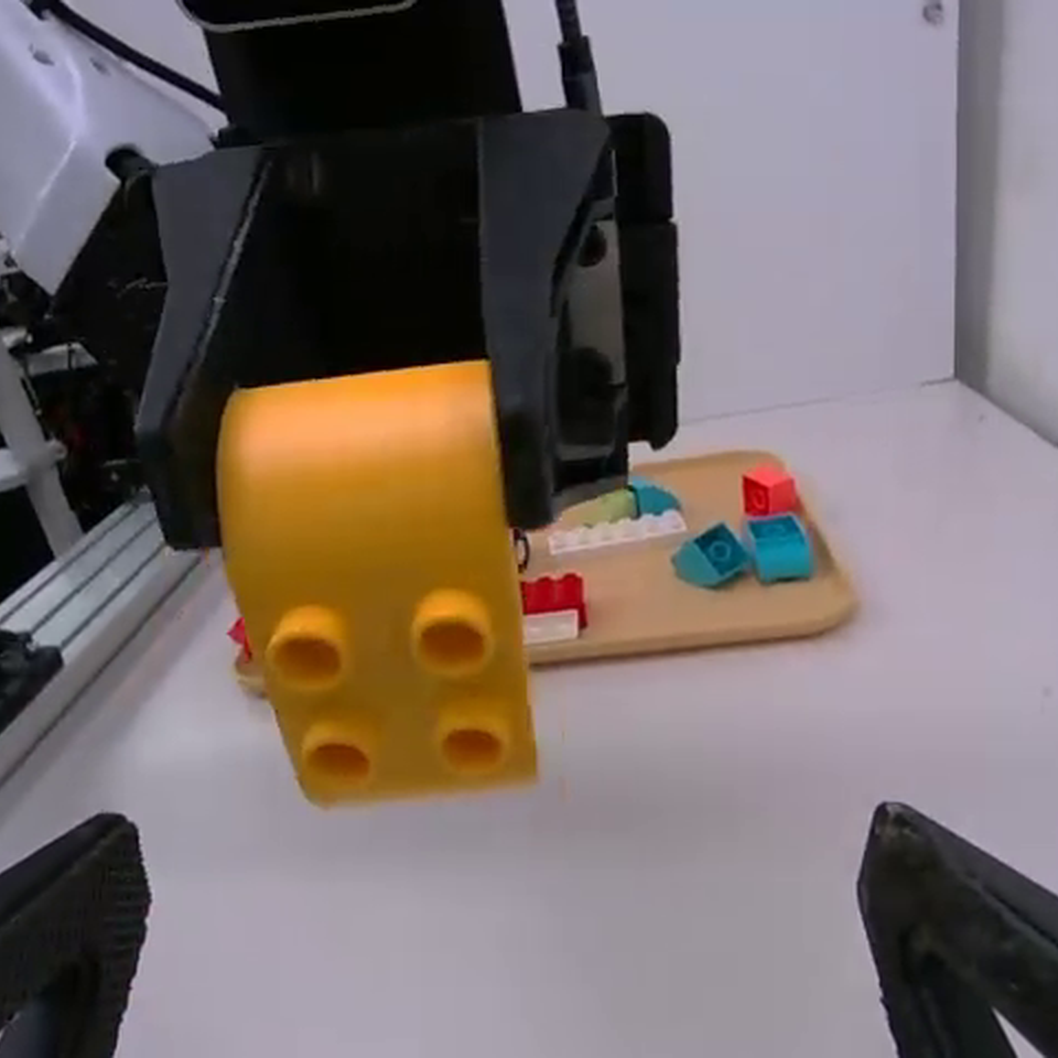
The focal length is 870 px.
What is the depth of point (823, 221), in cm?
74.1
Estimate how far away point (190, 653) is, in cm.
60.3
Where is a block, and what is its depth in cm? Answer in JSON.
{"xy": [715, 556], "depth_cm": 53.3}
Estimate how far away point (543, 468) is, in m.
0.091
